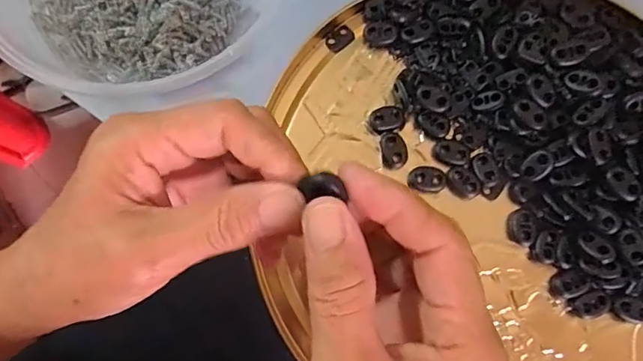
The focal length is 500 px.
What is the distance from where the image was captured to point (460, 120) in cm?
31.3

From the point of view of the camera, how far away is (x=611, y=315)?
0.291 metres

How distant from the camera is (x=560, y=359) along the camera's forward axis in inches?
11.25

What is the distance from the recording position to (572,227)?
29.1 cm

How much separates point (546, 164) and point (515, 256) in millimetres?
58

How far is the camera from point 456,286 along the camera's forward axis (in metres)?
0.167

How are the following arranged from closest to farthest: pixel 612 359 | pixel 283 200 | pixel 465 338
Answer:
1. pixel 465 338
2. pixel 283 200
3. pixel 612 359

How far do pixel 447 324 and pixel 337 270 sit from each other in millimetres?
40

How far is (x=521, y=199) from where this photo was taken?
30.5cm

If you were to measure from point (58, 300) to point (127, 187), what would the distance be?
0.173 ft

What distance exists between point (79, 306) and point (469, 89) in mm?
245

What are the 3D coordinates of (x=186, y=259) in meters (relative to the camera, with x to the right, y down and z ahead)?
(-0.051, 0.030, 0.186)

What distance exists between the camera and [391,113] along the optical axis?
1.014 ft

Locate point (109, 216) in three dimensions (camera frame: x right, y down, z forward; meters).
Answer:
(-0.078, 0.013, 0.184)

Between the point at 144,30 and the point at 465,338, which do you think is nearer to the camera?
the point at 465,338

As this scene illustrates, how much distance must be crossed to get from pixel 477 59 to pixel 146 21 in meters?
0.203

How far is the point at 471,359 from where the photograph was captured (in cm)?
16.2

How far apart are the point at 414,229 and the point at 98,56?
0.236m

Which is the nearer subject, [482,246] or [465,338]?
[465,338]

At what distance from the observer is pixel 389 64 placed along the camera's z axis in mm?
324

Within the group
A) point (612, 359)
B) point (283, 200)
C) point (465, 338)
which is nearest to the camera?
point (465, 338)

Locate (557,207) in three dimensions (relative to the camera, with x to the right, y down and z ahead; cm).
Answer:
(13.6, 1.6, 28.9)

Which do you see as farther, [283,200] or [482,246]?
[482,246]
